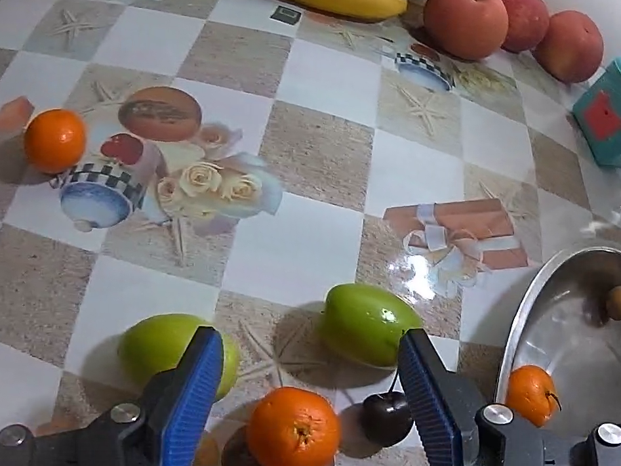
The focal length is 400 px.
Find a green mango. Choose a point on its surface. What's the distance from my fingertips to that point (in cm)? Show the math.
Where the fingertips would meet: pixel (305, 334), depth ~ 13.1 cm
Green mango: pixel (363, 325), depth ~ 16.5 cm
Forward = object depth - fingertip depth = 16.5 - 13.1 = 3.4 cm
Right of the fingertips ~ 2.4 cm
Down from the fingertips ~ 0.6 cm
Straight-line distance = sqrt(forward**2 + right**2 + down**2) = sqrt(3.4**2 + 2.4**2 + 0.6**2) = 4.2 cm
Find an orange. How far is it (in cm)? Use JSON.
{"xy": [294, 428], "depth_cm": 14.2}
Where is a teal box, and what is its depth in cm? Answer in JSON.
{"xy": [618, 129], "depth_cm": 26.8}
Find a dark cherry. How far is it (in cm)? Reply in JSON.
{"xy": [385, 417], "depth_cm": 16.3}
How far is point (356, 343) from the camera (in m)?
0.166
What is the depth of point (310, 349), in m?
0.189
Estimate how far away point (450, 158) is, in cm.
25.3
